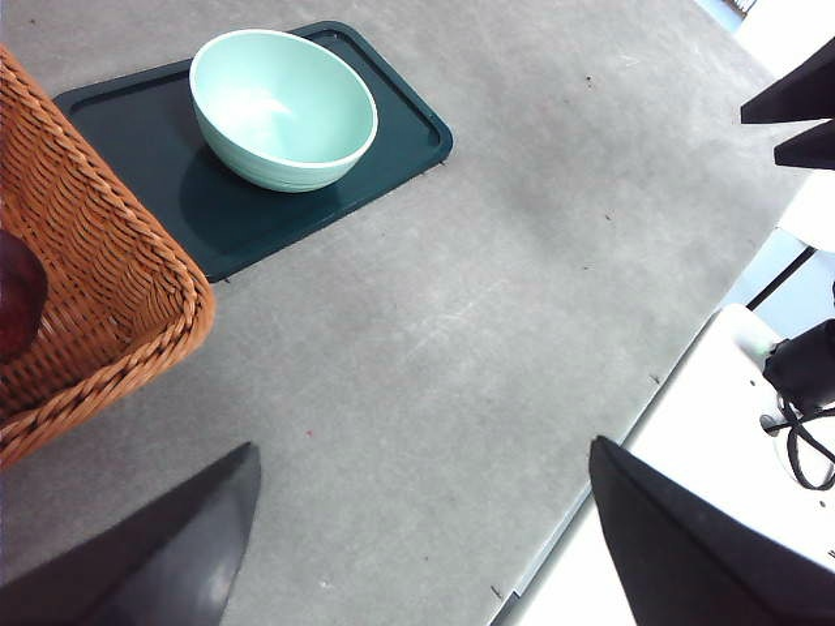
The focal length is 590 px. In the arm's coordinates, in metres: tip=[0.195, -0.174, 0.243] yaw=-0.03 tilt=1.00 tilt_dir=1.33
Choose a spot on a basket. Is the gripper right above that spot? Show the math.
Basket: pixel (91, 288)
Spot straight below the gripper: (290, 615)
Gap right in the image: about -0.132 m
Gap up in the image: about 0.153 m
Image right, in the arm's axes = (cos(yaw), sin(yaw)) = (cos(-0.03), sin(-0.03)) = (1.000, -0.030)
Image up, in the arm's axes = (-sin(yaw), cos(yaw)) = (0.030, 1.000)
Move = gap right * image right + gap up * image up = -0.132 * (1.000, -0.030) + 0.153 * (0.030, 1.000) = (-0.127, 0.157) m
Target = tip + move = (0.195, -0.174) + (-0.127, 0.157) = (0.068, -0.017) m
Length of the move = sqrt((-0.127)^2 + 0.157^2) = 0.202 m
Lined up (within 0.02 m)? 0.202 >= 0.02, so no
